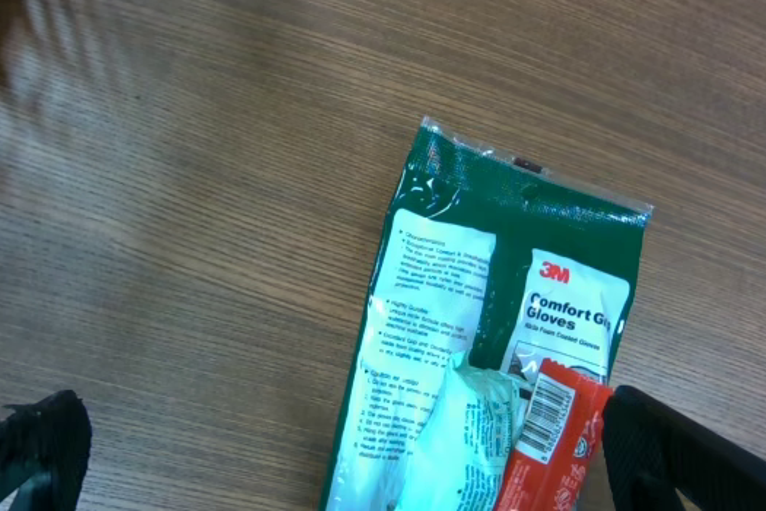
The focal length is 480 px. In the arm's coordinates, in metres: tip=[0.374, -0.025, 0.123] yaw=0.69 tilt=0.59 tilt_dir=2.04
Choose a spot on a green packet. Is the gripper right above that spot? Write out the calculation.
Green packet: at (507, 272)
Where the gripper would land: (312, 352)
Error right in the image: about 0.094 m
Error up in the image: about 0.039 m
Image right, in the arm's axes = (cos(yaw), sin(yaw)) = (cos(0.69), sin(0.69)) = (0.771, 0.637)
Image up, in the arm's axes = (-sin(yaw), cos(yaw)) = (-0.637, 0.771)
Move = error right * image right + error up * image up = 0.094 * (0.771, 0.637) + 0.039 * (-0.637, 0.771) = (0.048, 0.090) m
Target = tip + move = (0.374, -0.025) + (0.048, 0.090) = (0.422, 0.065) m
Length of the move = sqrt(0.048^2 + 0.090^2) = 0.102 m
Lined up (within 0.02 m)? 0.102 >= 0.02, so no
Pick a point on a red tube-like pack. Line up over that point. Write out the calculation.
Red tube-like pack: at (562, 432)
Where the gripper would land: (312, 352)
Error right in the image: about 0.097 m
Error up in the image: about -0.027 m
Image right, in the arm's axes = (cos(yaw), sin(yaw)) = (cos(0.69), sin(0.69)) = (0.771, 0.637)
Image up, in the arm's axes = (-sin(yaw), cos(yaw)) = (-0.637, 0.771)
Move = error right * image right + error up * image up = 0.097 * (0.771, 0.637) + (-0.027) * (-0.637, 0.771) = (0.092, 0.041) m
Target = tip + move = (0.374, -0.025) + (0.092, 0.041) = (0.466, 0.016) m
Length of the move = sqrt(0.092^2 + 0.041^2) = 0.101 m
Lined up before the move (within 0.02 m)? 0.101 >= 0.02, so no
